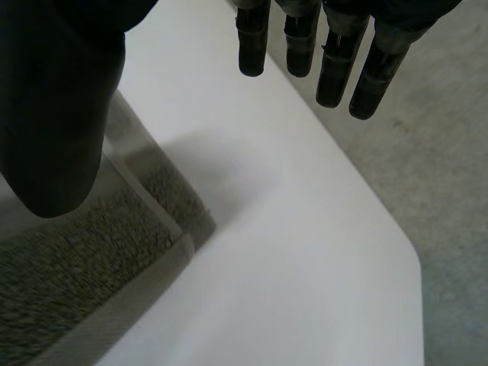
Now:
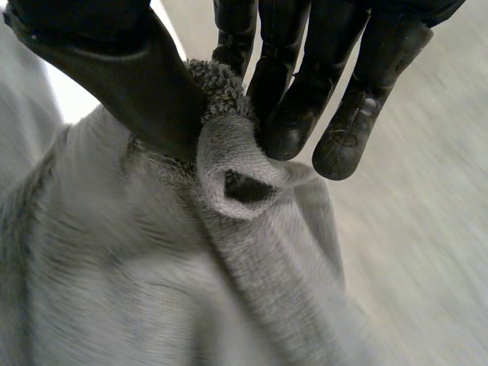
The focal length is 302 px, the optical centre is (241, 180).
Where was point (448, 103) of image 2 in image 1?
out of view
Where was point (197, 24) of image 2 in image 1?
out of view
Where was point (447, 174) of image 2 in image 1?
out of view
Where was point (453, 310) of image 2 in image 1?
out of view
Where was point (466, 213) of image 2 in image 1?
out of view
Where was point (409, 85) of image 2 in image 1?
out of view
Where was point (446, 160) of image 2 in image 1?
out of view
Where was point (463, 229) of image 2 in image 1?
out of view
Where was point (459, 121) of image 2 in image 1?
out of view
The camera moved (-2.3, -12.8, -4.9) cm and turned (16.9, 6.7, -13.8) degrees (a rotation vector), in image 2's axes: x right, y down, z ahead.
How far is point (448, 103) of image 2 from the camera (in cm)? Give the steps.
Match in image 1: out of view, so can't triangulate
Estimated depth ~ 53.5 cm
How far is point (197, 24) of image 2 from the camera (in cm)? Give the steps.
Match in image 1: out of view, so can't triangulate
Estimated depth ~ 75.3 cm
